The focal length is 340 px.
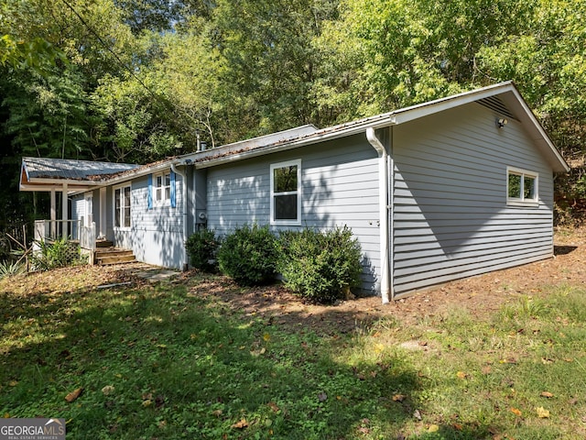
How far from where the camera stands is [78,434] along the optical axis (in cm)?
252

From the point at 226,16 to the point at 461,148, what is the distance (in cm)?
1646

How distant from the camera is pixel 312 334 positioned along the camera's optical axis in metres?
4.39

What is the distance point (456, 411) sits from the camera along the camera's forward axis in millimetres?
2627

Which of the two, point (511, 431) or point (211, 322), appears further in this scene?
point (211, 322)

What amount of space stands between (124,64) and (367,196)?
66.1 ft

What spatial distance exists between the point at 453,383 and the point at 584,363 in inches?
53.3

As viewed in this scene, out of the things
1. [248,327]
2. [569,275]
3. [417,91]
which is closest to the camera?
[248,327]

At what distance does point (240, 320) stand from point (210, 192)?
5.35 meters

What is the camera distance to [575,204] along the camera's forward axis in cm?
1444

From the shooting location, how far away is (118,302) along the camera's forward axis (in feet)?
20.5

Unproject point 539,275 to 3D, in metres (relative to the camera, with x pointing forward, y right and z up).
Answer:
(7.77, 5.60, -1.26)

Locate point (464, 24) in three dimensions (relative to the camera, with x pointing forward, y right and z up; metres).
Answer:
(12.94, 6.50, 7.40)

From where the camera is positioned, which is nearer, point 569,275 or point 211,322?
point 211,322

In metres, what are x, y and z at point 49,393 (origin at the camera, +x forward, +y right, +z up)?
(3.16, -2.25, -1.60)

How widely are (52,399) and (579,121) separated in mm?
18080

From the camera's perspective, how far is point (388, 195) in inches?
223

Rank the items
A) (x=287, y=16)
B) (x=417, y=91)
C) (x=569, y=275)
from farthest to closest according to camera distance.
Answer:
(x=287, y=16), (x=417, y=91), (x=569, y=275)

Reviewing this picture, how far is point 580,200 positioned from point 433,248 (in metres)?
12.2

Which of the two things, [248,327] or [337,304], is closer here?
[248,327]

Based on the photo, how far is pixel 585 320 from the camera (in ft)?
14.3

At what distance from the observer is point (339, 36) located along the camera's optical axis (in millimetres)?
15898

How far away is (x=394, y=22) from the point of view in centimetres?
1318
